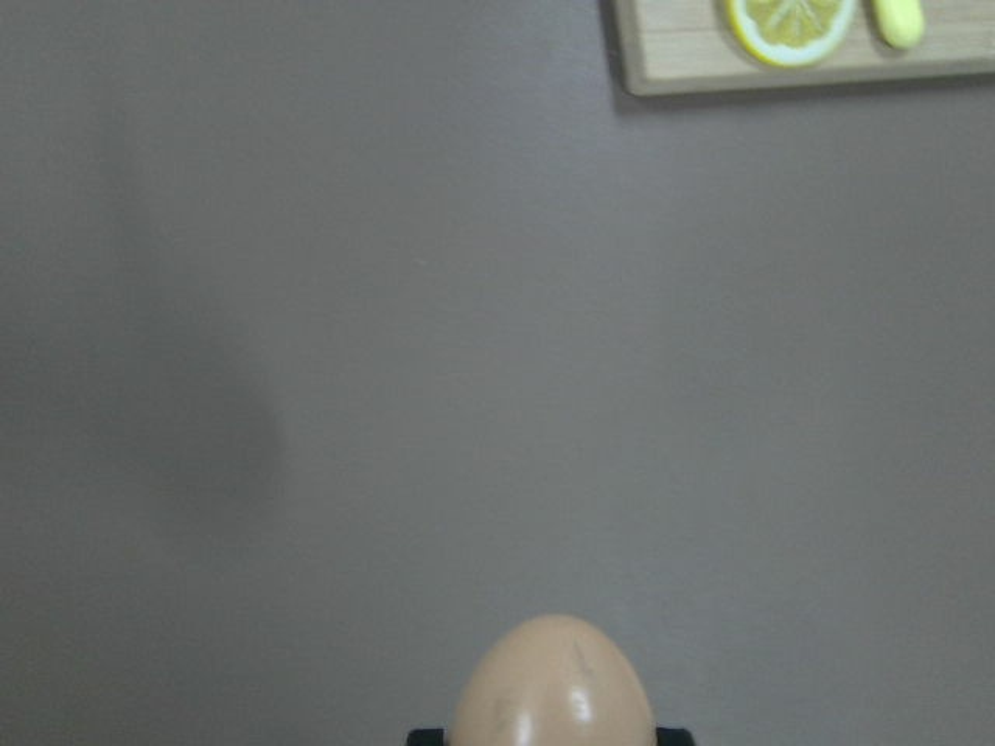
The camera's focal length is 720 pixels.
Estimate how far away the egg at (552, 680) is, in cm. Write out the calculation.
Actual span: about 3.5 cm
Opposite edges: (470, 680), (639, 680)
Span in the image = 639 - 470 = 169 px
Distance from the camera = focal length * actual span / span in the image = 720 * 3.5 / 169 = 14.9 cm
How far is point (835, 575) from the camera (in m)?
0.331
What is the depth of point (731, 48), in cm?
31.6
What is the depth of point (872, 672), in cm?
33.4
